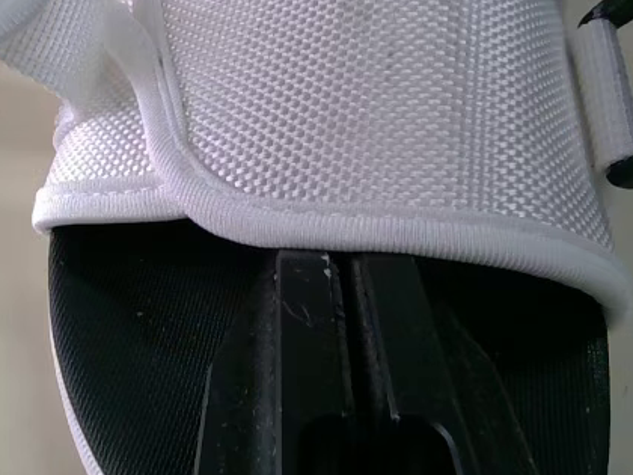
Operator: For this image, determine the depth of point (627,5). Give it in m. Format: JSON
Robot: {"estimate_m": 0.110}
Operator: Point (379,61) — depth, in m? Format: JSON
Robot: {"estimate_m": 0.090}
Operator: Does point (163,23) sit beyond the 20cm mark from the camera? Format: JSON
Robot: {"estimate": false}
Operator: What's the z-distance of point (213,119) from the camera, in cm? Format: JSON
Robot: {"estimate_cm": 9.0}
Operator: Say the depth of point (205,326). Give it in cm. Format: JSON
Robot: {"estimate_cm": 10.4}
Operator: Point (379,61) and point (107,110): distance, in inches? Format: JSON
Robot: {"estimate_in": 1.9}
